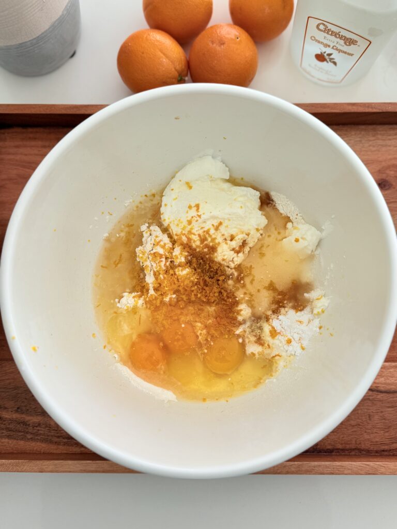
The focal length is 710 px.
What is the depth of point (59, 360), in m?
0.678
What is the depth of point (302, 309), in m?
0.738
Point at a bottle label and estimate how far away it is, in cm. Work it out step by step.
Location: (330, 50)
Edge pixels: (303, 45), (362, 56)
Apparent span = sqrt((362 - 303)^2 + (56 - 45)^2) = 60 px
Physical span: about 6.1 cm
Depth = focal length * physical span / apparent span = 710 * 6.1 / 60 = 72.2 cm
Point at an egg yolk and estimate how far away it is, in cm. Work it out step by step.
Location: (224, 355)
Edge pixels: (208, 368), (240, 343)
Apparent span = sqrt((240 - 208)^2 + (368 - 343)^2) = 41 px
Physical span: about 4.2 cm
Depth = focal length * physical span / apparent span = 710 * 4.2 / 41 = 72.7 cm
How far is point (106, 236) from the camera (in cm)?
76.6
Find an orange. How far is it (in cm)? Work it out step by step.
Location: (151, 61)
Edge pixels: (117, 59), (186, 63)
Apparent span = sqrt((186 - 117)^2 + (63 - 59)^2) = 69 px
Physical span: about 6.9 cm
Depth = focal length * physical span / apparent span = 710 * 6.9 / 69 = 71.0 cm
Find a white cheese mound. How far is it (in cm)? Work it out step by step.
Location: (212, 210)
Edge pixels: (175, 176), (251, 246)
Apparent span = sqrt((251 - 175)^2 + (246 - 176)^2) = 103 px
Physical span: about 10.9 cm
Depth = focal length * physical span / apparent span = 710 * 10.9 / 103 = 75.1 cm
